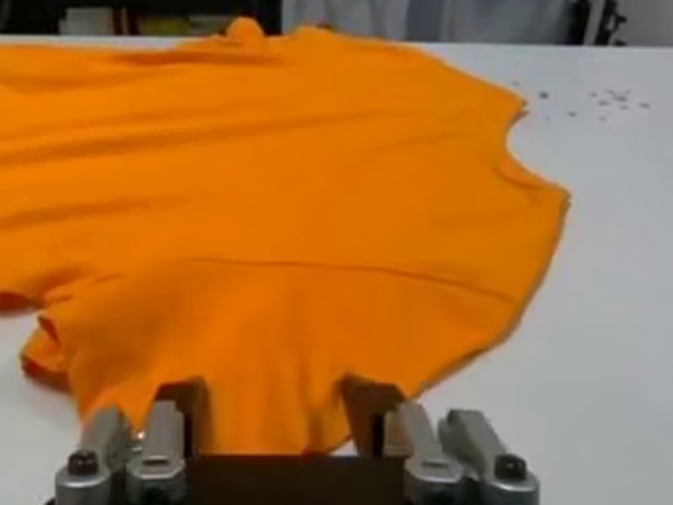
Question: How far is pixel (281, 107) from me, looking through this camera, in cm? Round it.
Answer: Estimated at 47 cm.

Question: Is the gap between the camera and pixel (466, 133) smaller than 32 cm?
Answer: No

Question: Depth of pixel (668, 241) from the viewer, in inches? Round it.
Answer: Looks like 13 in.

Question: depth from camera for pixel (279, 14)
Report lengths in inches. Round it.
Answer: It's roughly 63 in from the lens.

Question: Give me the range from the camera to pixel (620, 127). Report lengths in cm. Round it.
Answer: 47 cm, roughly.

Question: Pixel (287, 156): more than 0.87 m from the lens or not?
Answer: No

